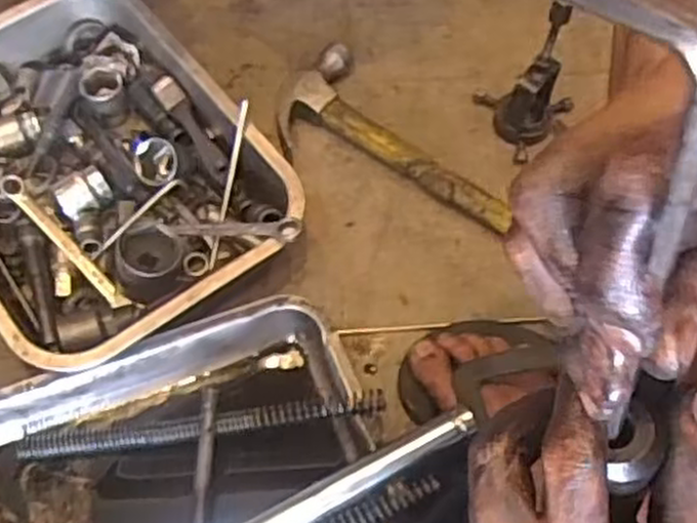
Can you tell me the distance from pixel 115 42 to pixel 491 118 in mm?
381

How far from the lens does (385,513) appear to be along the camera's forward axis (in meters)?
0.548

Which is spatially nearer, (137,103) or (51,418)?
(51,418)

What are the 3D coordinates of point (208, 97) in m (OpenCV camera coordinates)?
(-0.128, -0.149, 0.738)

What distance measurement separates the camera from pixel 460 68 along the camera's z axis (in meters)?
0.833

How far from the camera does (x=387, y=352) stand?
2.204 ft

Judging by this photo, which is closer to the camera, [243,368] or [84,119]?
[243,368]

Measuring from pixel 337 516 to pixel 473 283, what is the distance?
0.249m

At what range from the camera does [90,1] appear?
785 millimetres

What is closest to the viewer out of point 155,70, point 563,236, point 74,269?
point 563,236

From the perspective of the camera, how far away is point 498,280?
0.701 m

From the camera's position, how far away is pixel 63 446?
59.9 centimetres

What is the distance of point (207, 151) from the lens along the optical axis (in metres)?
0.736

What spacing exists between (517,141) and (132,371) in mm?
417

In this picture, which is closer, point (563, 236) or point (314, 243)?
point (563, 236)

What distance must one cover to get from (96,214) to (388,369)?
288mm

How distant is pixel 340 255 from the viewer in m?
0.720

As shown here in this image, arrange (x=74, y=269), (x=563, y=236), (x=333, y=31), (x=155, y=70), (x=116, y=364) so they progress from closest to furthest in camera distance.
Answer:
1. (x=563, y=236)
2. (x=116, y=364)
3. (x=74, y=269)
4. (x=155, y=70)
5. (x=333, y=31)

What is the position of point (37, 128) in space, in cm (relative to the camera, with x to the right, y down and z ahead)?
(-29.0, -12.3, 74.4)

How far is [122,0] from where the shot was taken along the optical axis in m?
0.787

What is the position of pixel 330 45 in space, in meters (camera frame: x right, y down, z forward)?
(-0.019, -0.223, 0.846)

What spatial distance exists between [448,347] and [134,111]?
391mm

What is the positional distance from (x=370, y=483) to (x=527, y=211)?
1.304 ft
